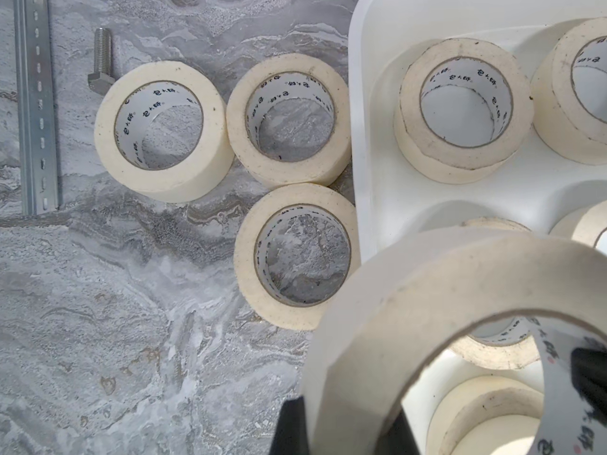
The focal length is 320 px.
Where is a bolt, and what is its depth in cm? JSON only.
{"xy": [102, 79], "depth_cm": 30.5}
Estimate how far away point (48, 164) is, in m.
0.31
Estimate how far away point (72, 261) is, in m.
0.30
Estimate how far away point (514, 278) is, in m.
0.08
